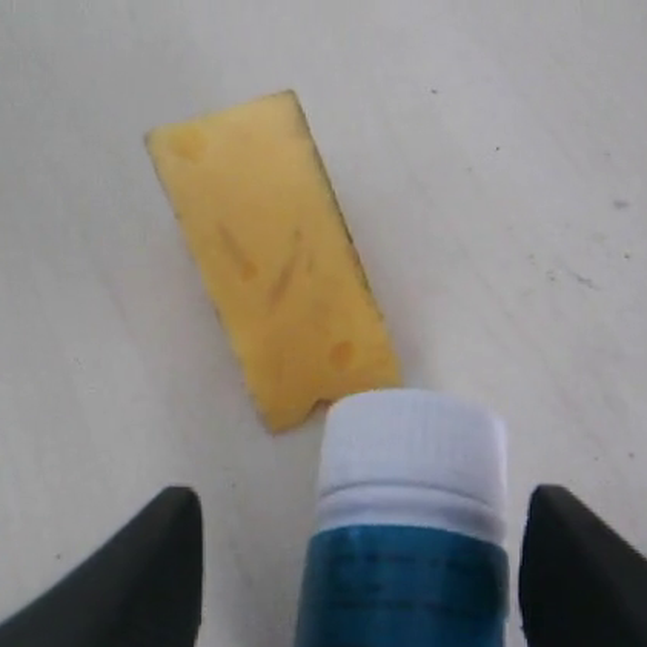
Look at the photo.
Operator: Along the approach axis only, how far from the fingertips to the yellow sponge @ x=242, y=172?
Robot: 63 mm.
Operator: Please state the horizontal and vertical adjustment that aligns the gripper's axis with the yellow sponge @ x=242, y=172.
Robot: Left 26 mm, up 48 mm.
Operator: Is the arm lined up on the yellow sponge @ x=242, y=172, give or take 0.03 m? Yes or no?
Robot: No.
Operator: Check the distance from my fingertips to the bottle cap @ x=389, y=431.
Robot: 17 mm.
